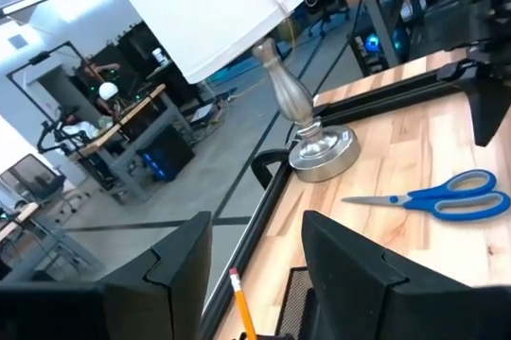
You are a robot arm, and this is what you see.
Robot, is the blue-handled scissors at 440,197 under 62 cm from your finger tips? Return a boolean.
True
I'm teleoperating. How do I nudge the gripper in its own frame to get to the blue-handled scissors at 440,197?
24.0 cm to the right, 9.6 cm down and 23.6 cm forward
